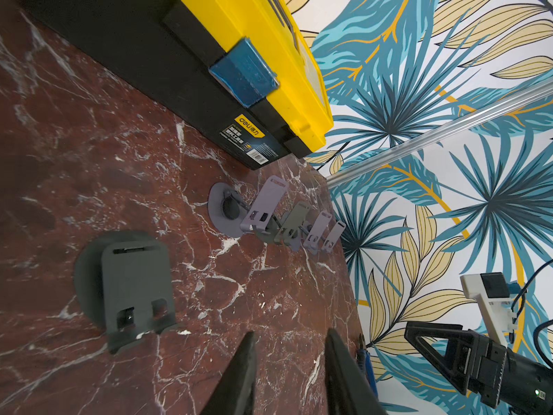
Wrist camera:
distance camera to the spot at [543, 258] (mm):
558
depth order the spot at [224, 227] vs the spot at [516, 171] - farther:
spot at [516, 171]
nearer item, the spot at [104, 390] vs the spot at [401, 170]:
spot at [104, 390]
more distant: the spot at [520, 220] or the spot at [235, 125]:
spot at [520, 220]
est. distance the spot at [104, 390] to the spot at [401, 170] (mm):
897
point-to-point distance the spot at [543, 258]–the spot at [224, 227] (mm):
800
